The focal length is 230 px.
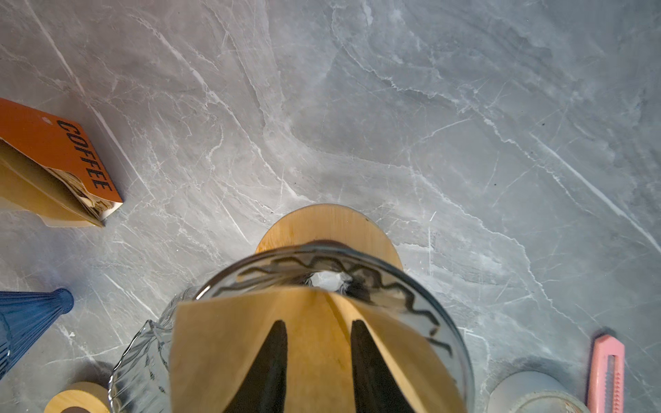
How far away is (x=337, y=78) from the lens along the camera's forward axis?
10.21 inches

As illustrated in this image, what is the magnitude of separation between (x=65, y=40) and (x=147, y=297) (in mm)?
312

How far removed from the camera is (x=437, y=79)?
25.1 cm

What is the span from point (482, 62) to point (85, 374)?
598 mm

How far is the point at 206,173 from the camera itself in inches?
10.89

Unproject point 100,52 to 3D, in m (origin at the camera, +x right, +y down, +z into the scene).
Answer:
(-0.269, -0.168, 0.281)

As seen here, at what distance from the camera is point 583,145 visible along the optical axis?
24.2 cm

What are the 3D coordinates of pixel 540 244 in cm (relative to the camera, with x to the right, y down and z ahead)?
(23.5, 4.5, 24.9)

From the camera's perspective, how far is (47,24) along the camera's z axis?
0.285 m

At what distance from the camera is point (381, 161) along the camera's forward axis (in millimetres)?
259

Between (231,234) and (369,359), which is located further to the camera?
(231,234)

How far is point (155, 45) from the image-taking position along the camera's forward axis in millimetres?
275

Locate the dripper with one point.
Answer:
(400, 289)

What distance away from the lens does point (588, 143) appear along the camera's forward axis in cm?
24.1

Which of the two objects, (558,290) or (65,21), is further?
(65,21)

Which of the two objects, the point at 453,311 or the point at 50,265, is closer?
the point at 453,311

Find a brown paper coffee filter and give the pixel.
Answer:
[232,343]

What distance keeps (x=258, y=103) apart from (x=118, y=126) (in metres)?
0.176

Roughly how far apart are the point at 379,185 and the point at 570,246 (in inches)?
8.29
